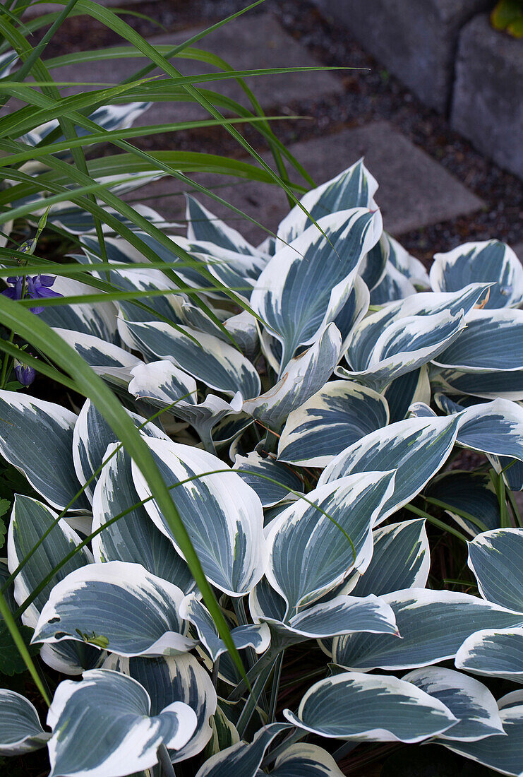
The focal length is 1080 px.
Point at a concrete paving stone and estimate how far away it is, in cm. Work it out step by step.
Position in the image: (327, 158)
Endpoints: (132, 196), (479, 199)
Apparent size = sqrt((479 - 132)^2 + (199 - 196)^2) = 347 px
True size: about 50.0 cm
Distance = focal length * true size / apparent size = 1080 * 50.0 / 347 = 155.6 cm
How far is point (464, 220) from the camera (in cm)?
151.7
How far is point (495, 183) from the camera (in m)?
1.59
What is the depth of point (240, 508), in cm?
75.8
